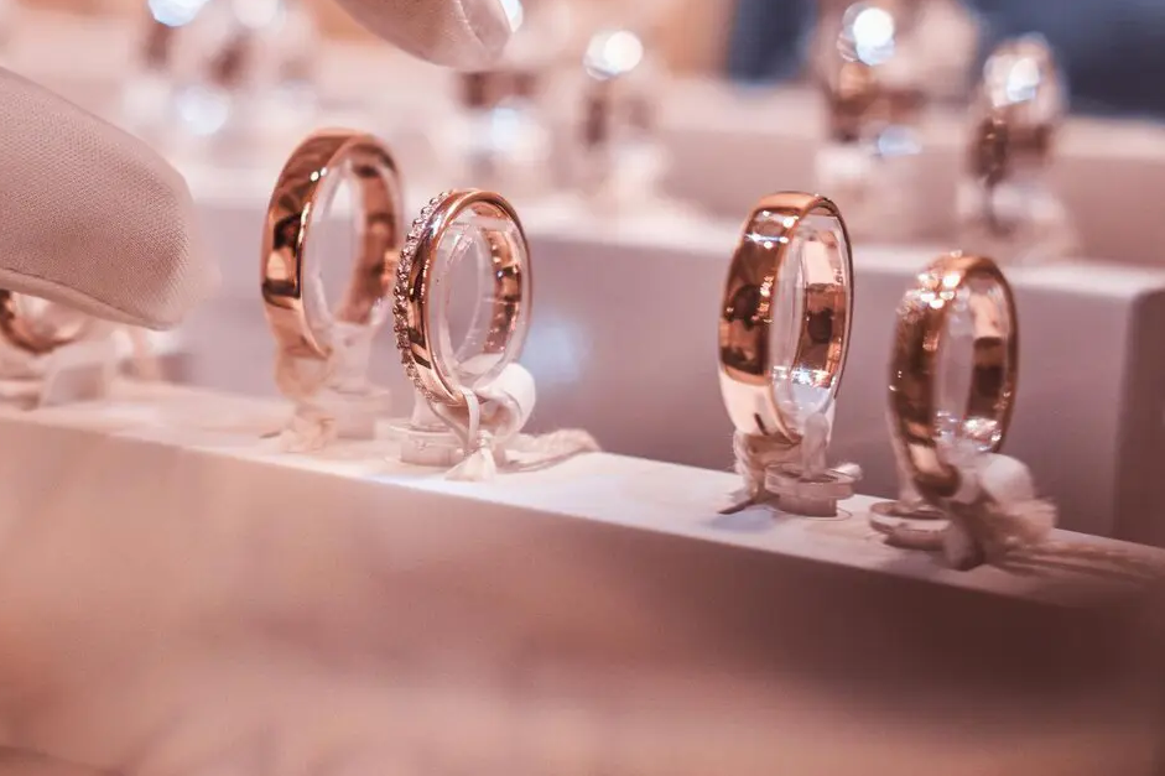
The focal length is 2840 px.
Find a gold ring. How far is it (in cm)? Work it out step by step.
Position in the image: (795, 291)
Opposite edges: (769, 437), (801, 194)
Size in the image = sqrt((801 - 769)^2 + (437 - 194)^2) = 245 px
Real size ≈ 2.1 cm
Distance from the camera = focal length * real size / size in the image = 2840 * 2.1 / 245 = 24.3 cm
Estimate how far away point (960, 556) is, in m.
0.23
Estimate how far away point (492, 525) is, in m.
0.23
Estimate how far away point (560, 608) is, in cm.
22.9
